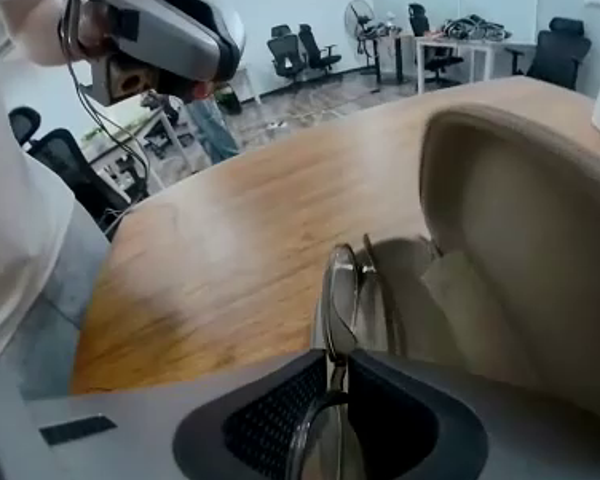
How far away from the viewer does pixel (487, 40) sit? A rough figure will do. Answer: 130 cm
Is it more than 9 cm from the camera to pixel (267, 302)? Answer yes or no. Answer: yes
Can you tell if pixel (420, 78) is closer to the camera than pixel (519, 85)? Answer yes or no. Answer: no
